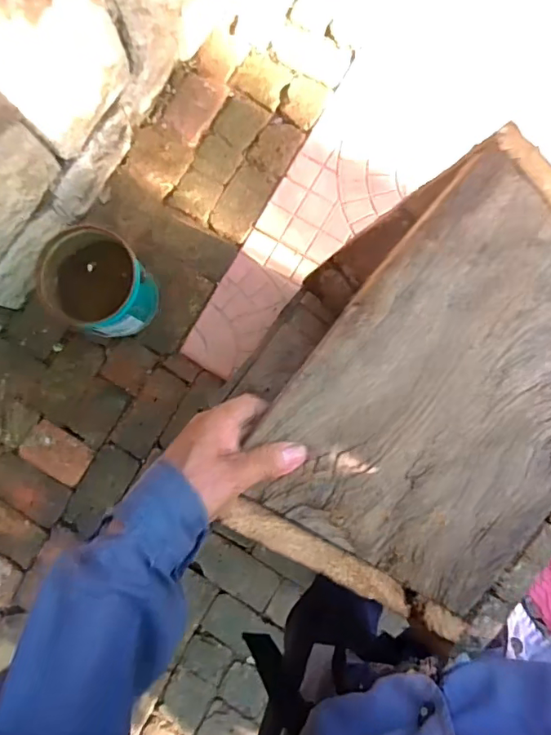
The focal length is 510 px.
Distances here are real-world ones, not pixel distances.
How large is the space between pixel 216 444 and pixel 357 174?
130.1cm

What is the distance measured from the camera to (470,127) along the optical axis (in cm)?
151.0

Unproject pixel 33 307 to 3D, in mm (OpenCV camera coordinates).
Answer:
(-700, -168, 1522)

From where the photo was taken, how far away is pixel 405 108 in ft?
5.05

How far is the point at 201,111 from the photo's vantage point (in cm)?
155.3

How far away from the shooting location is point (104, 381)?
4.768ft

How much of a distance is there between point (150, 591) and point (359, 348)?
23.9 centimetres

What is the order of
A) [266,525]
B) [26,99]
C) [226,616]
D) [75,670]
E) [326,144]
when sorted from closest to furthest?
[75,670] → [266,525] → [26,99] → [226,616] → [326,144]

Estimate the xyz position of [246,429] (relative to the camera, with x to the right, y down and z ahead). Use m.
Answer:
(-0.024, 0.053, 0.421)

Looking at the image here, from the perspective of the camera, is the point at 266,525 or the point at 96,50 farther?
the point at 96,50

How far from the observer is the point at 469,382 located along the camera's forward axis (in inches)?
16.80

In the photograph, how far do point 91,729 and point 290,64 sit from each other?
5.501ft

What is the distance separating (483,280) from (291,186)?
116.8 centimetres

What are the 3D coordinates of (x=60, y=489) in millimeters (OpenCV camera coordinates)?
(-600, 347, 1428)

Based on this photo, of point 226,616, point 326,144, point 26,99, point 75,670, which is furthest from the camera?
point 326,144

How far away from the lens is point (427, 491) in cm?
42.4

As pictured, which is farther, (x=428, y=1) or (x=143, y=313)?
(x=428, y=1)

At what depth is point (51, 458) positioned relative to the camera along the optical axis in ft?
4.74

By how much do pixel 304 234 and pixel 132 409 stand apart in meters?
0.69

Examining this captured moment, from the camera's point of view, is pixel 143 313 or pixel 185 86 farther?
pixel 185 86

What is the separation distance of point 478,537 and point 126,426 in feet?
3.77

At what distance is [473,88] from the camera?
154.5 cm

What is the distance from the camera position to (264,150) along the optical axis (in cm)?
152.6
